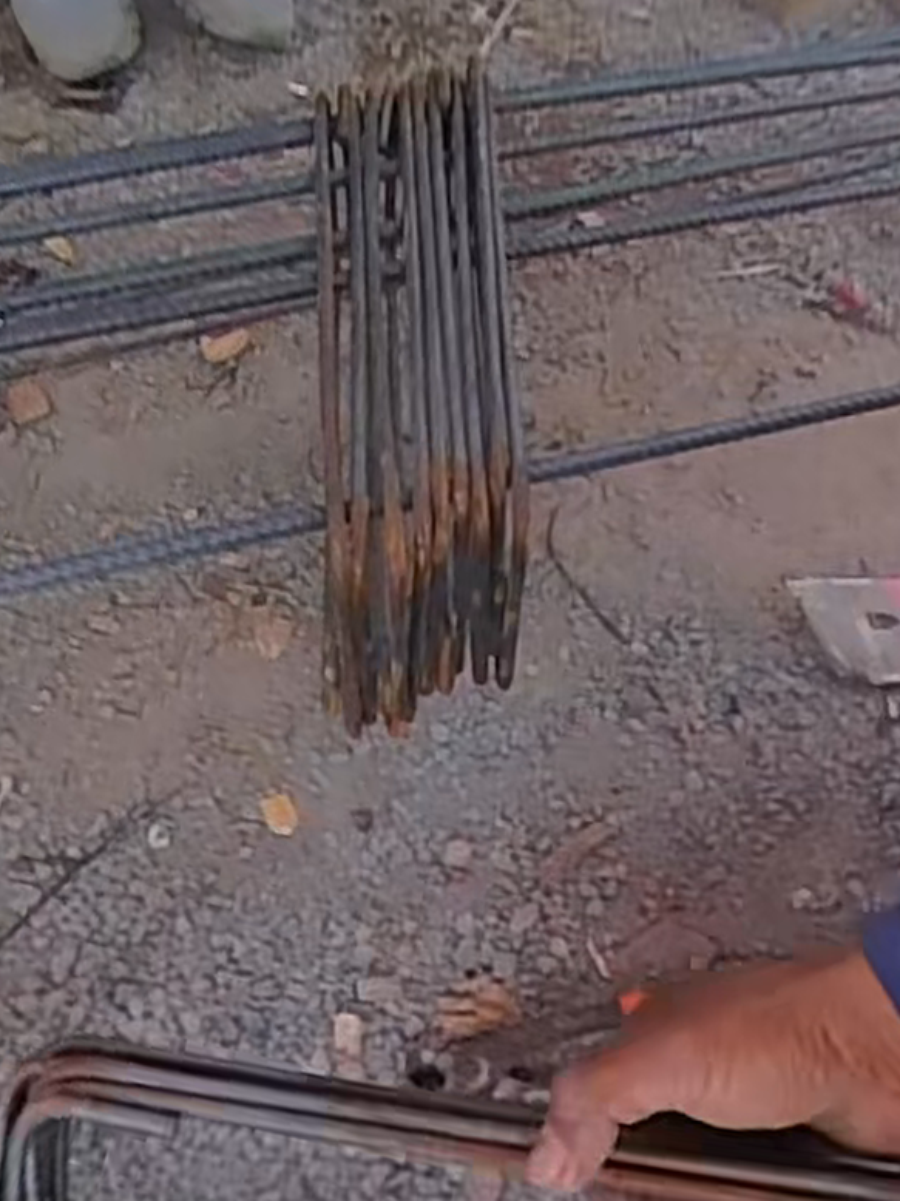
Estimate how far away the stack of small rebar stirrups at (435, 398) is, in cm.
58.9
